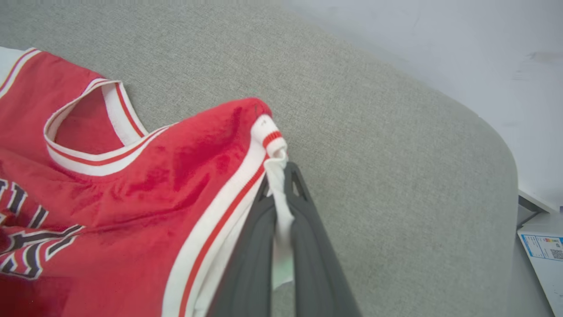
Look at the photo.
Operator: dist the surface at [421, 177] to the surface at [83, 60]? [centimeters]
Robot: 36.2 centimeters
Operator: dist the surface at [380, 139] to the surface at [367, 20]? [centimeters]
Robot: 29.7 centimeters
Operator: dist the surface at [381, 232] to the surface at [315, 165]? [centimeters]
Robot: 9.0 centimeters
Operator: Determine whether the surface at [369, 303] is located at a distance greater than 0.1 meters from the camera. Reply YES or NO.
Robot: YES
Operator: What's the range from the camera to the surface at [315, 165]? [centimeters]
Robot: 20.7 centimeters
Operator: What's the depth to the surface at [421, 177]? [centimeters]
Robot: 22.8 centimeters
